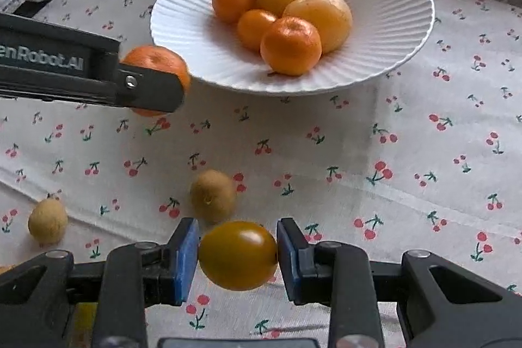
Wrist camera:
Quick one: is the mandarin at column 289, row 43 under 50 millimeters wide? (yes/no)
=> yes
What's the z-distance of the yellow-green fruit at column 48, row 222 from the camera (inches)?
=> The distance between the lens and the yellow-green fruit at column 48, row 222 is 8.8 inches.
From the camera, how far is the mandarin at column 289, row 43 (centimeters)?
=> The mandarin at column 289, row 43 lies at roughly 23.8 centimeters from the camera.
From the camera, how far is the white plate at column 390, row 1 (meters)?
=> The range from the camera to the white plate at column 390, row 1 is 0.287 meters.
